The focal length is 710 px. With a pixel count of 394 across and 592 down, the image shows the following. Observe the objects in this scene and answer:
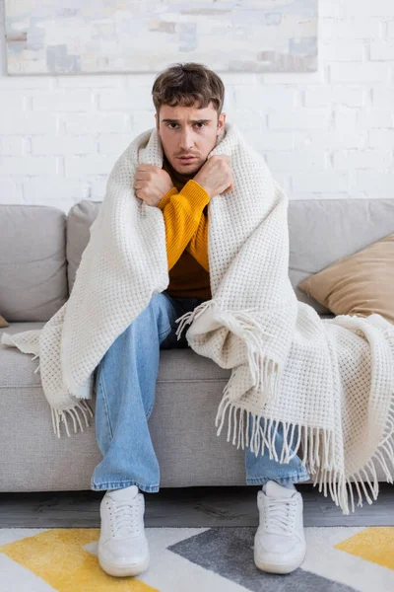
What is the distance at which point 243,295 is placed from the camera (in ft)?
5.01

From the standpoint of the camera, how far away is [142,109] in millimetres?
2494

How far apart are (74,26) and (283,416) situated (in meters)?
1.66

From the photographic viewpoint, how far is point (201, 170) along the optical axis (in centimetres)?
170

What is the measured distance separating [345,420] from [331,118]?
134cm

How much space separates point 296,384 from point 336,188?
4.11 ft

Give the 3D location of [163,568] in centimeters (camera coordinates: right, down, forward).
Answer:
(-6, 51, 134)

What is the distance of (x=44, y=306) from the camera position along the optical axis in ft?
7.20

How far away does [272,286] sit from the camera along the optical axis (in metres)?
1.53

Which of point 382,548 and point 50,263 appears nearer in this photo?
point 382,548

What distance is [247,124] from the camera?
2.50m

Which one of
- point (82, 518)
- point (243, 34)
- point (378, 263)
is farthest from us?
point (243, 34)

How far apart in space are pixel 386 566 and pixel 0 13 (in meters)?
2.14

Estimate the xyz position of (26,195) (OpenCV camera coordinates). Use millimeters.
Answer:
(-609, -356, 2535)

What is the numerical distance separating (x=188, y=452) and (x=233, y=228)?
515mm

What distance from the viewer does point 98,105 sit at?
8.18 ft

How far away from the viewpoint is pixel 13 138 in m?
2.51

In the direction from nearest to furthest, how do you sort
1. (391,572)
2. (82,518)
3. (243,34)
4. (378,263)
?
(391,572)
(82,518)
(378,263)
(243,34)

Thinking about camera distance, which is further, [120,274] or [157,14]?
[157,14]

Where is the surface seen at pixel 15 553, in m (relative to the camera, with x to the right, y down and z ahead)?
(-0.36, 0.51, 1.42)

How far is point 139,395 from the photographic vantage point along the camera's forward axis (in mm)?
1438

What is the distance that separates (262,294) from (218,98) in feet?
1.76

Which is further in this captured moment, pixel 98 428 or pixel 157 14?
pixel 157 14
